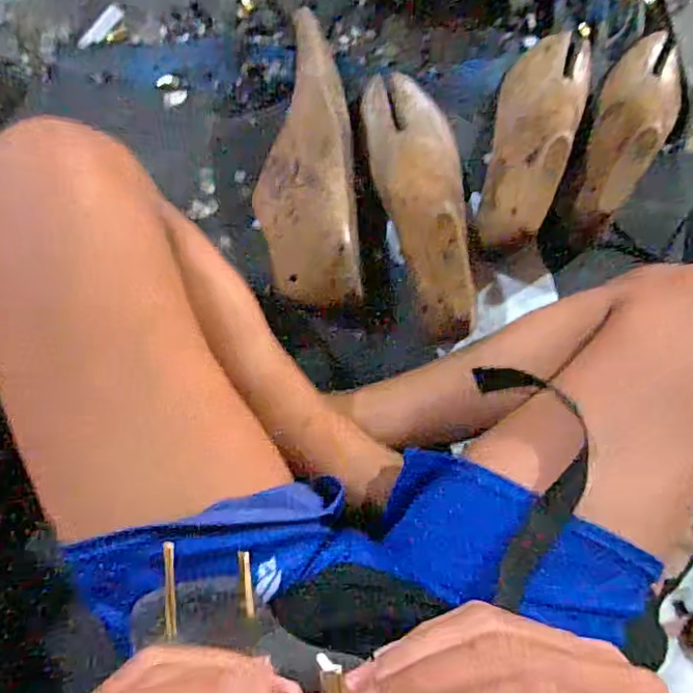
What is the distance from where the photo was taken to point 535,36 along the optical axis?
1.876ft

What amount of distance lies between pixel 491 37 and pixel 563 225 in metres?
0.205

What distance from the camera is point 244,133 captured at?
1.733 feet

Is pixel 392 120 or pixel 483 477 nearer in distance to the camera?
pixel 483 477

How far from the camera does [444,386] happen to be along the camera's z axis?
0.486m

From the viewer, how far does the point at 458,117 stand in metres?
0.564

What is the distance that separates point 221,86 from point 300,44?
9.4 centimetres

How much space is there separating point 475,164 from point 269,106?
19.7 cm

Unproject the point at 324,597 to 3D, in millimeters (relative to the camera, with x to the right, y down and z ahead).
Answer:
(-14, 159, 374)

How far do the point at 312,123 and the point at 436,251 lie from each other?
14.5cm

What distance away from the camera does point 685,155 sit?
57.3 cm

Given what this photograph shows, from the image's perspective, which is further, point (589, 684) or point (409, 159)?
point (409, 159)

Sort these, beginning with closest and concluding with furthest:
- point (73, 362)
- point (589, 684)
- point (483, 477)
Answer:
1. point (589, 684)
2. point (73, 362)
3. point (483, 477)

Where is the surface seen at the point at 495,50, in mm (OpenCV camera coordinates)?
(145, -289, 576)

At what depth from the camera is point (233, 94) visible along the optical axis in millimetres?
533

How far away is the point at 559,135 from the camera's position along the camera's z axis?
0.481 m

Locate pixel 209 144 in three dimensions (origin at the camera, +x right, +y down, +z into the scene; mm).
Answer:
(-122, -180, 525)

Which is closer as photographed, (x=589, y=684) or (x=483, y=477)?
(x=589, y=684)

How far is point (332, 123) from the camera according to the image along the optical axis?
479 millimetres

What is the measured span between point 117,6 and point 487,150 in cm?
36.6

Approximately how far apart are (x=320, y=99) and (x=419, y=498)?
0.322 metres

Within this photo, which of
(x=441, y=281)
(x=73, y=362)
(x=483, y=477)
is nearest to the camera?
(x=73, y=362)

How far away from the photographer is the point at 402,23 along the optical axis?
1.852ft
